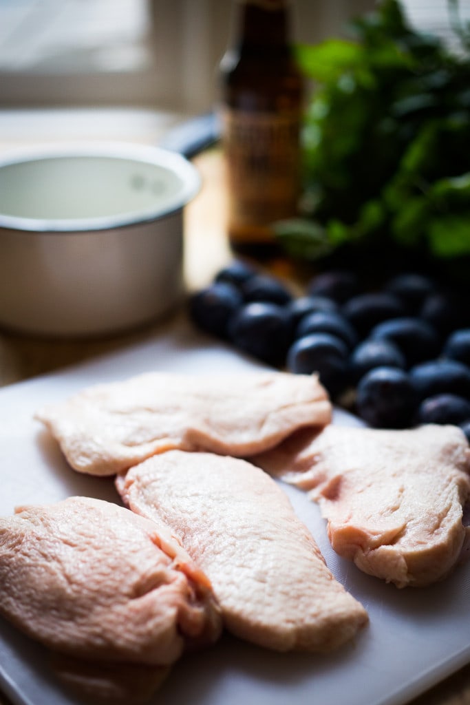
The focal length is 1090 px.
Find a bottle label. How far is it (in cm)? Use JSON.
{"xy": [261, 166], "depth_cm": 72.9}
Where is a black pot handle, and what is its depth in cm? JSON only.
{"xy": [193, 135], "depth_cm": 78.4}
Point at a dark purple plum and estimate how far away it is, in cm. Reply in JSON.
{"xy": [409, 338], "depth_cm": 62.0}
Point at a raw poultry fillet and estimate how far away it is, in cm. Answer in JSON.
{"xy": [182, 416], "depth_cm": 55.3}
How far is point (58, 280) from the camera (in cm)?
62.0
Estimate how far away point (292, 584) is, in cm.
47.6
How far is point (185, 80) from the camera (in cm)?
101.1
